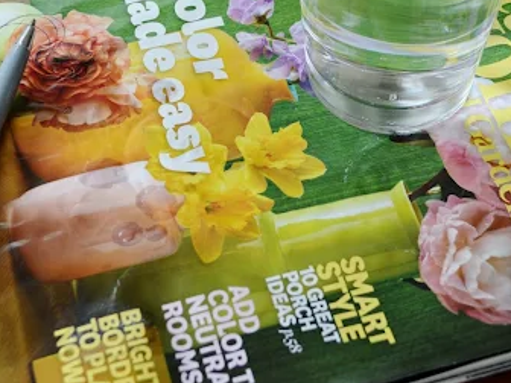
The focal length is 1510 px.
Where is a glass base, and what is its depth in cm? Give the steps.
Location: (384, 96)
Edges: (311, 82), (460, 108)
Apparent span = √((460 − 311)² + (108 − 82)²) = 151 px
Actual span ≈ 5.5 cm
Distance from the camera = focal length × actual span / apparent span = 1510 × 5.5 / 151 = 55.0 cm
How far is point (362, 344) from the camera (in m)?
0.486
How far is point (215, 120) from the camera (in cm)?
54.4
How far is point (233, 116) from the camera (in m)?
0.546
